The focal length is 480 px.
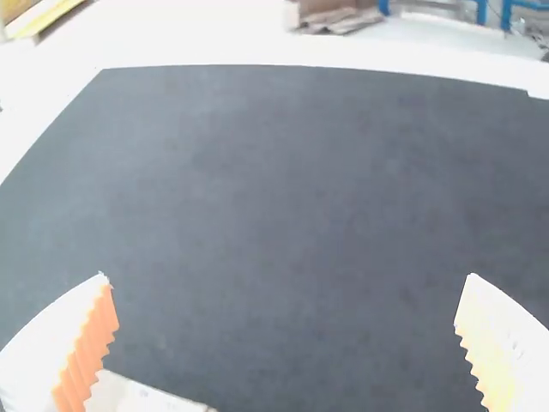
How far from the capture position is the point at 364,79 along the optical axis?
0.828 metres

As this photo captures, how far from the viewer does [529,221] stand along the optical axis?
1.791 feet

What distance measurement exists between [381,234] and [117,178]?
405mm

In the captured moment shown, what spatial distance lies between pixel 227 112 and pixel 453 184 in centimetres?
39.8

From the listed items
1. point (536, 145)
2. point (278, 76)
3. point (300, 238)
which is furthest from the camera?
point (278, 76)

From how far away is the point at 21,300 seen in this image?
54.0 centimetres

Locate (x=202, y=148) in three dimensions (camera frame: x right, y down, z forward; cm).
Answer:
(-12.3, -10.6, 72.5)

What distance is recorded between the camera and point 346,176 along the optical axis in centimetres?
64.4

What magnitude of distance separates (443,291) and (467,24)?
125.27 inches

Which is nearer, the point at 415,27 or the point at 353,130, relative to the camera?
the point at 353,130

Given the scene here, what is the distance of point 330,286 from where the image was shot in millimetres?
519

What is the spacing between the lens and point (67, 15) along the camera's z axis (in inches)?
163.90

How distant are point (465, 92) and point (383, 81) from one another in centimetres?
15.7

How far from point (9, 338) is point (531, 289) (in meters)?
0.651

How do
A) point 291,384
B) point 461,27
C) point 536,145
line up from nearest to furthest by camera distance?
point 291,384
point 536,145
point 461,27

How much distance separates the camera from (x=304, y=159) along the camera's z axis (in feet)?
2.228

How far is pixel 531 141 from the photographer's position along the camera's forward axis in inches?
26.03

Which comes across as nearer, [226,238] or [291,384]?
[291,384]

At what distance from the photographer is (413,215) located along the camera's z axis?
1.904ft

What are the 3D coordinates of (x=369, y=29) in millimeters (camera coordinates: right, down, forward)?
(617, -1305, 3025)

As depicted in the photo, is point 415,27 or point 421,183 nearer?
point 421,183

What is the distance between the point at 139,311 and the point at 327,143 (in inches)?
14.44

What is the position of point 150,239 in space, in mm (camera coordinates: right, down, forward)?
(-170, 30, 598)
